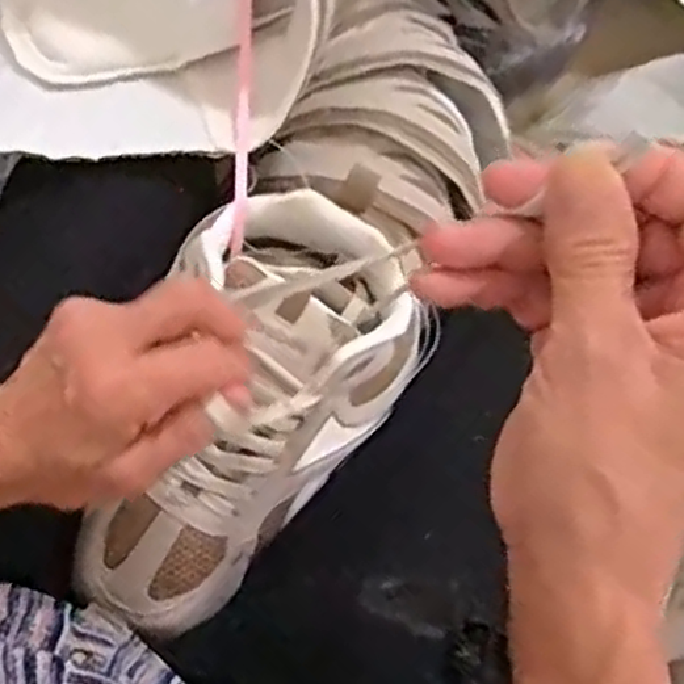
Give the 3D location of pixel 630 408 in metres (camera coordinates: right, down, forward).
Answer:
(0.066, 0.016, 0.225)

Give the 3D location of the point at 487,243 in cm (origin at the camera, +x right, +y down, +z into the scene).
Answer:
(3.9, -2.8, 26.2)

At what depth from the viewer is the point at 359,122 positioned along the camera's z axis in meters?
0.548

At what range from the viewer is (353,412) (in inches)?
17.70

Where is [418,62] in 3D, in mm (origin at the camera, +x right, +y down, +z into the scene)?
(44, -176, 575)

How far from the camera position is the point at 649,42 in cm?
98.1

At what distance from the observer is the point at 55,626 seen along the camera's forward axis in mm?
379

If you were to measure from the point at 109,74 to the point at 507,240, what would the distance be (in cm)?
30.8

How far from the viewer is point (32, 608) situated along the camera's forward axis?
1.257ft

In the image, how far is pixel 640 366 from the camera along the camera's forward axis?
0.748 ft

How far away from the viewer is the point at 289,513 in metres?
0.458

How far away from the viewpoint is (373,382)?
0.446 m

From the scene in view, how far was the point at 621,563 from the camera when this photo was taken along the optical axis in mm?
233

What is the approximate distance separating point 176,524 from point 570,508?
258 mm
